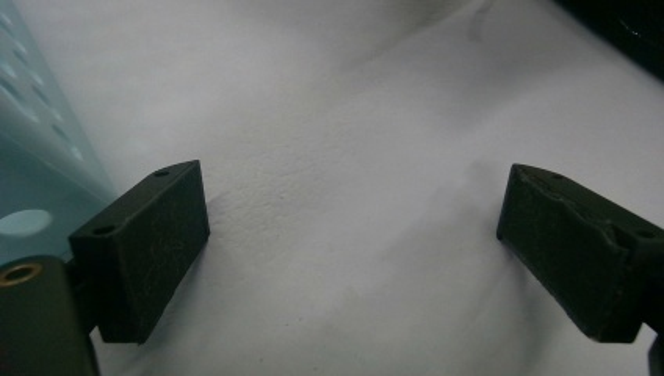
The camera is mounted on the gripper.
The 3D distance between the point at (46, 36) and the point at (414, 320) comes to 0.167 meters.
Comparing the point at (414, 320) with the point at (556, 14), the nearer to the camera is the point at (414, 320).
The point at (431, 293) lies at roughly 0.094 meters from the camera.
